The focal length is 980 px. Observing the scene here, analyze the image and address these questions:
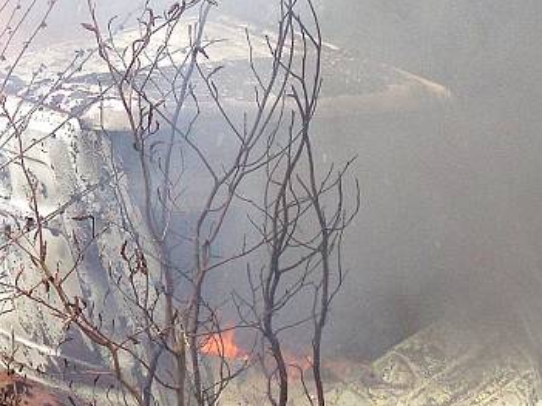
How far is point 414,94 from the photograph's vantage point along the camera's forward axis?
571 centimetres

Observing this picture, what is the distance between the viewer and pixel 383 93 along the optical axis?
5.53 m

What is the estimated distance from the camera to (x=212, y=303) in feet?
15.3

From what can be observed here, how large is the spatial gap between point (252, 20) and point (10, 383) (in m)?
3.11

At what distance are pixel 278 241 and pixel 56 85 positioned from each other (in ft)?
6.95

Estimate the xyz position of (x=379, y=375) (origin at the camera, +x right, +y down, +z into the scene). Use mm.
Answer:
(554, 901, 5251)

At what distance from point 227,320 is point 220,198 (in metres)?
0.61

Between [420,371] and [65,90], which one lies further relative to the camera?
[420,371]

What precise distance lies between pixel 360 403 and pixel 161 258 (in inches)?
94.2

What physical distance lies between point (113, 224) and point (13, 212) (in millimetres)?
593

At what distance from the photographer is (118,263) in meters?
4.21

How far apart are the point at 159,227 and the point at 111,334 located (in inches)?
21.3

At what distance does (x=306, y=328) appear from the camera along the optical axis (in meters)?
5.21

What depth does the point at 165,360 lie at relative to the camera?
13.8 ft

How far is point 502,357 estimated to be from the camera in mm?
5606

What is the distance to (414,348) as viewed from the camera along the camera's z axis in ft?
18.0

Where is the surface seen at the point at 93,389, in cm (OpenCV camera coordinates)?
(-78, 83, 429)

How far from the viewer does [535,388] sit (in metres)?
5.45

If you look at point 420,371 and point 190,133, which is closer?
point 190,133

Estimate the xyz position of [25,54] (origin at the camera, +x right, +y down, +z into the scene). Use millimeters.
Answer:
(-1332, -808, 5228)
